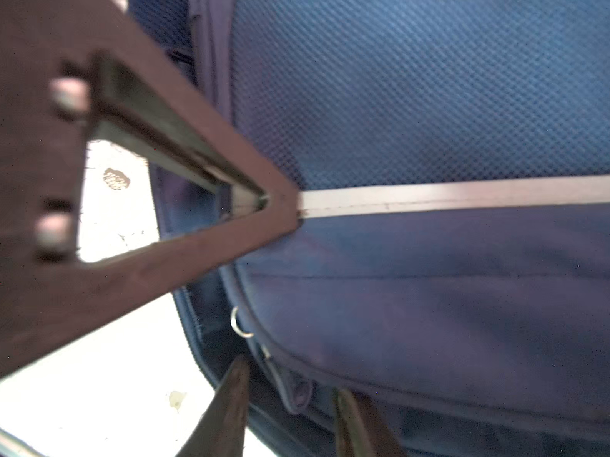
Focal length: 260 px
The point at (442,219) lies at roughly 0.081m from the camera.
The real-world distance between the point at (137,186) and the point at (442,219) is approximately 0.194m.
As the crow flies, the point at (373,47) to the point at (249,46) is 0.043m.
